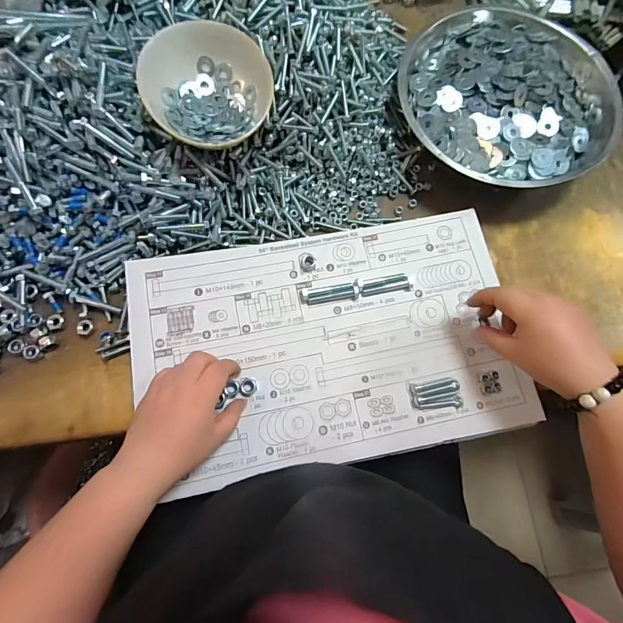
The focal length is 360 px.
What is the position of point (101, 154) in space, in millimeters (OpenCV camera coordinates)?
(-218, -163, 374)

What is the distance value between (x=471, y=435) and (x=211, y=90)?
47.1 cm

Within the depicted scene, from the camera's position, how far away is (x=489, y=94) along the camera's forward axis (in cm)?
42.5

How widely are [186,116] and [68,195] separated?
0.499 ft

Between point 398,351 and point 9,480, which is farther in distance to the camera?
point 9,480

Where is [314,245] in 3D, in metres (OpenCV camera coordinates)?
(0.004, -0.075, 0.406)

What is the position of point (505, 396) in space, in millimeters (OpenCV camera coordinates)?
(199, 87, 368)

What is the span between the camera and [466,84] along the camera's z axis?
427 mm

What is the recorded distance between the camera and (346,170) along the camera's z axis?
0.43 m

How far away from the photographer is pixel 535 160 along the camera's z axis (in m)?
0.41

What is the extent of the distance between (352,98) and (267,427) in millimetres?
376

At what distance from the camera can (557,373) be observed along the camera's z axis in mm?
292

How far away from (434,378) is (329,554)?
22.2 cm

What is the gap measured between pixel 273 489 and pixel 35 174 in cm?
38.3

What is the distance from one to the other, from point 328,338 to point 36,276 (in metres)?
0.31

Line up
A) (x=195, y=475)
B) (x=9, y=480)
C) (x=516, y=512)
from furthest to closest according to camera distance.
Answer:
(x=516, y=512), (x=9, y=480), (x=195, y=475)

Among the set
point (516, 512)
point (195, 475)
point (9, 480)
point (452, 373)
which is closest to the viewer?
point (195, 475)

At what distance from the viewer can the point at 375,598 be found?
0.586ft

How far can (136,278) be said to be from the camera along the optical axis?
0.38 meters

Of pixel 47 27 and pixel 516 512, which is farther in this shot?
pixel 516 512

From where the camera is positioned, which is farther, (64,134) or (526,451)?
(526,451)

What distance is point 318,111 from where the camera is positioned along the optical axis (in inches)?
16.13

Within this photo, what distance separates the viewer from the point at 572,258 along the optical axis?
1.432ft
